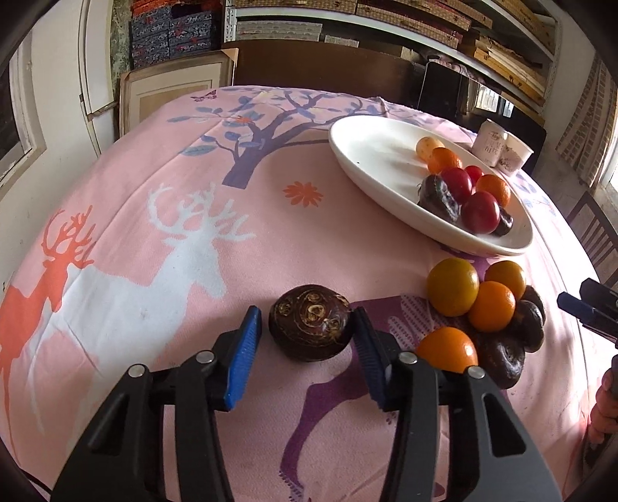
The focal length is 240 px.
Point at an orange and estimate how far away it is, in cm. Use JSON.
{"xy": [492, 311], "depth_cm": 11.2}
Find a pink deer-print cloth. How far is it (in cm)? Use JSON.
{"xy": [226, 202], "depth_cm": 17.9}
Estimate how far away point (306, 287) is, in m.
0.120
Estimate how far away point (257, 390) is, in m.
0.101
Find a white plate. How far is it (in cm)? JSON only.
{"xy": [374, 150], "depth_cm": 25.7}
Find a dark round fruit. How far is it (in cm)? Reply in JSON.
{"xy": [308, 321], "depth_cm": 10.5}
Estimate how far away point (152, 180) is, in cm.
18.6
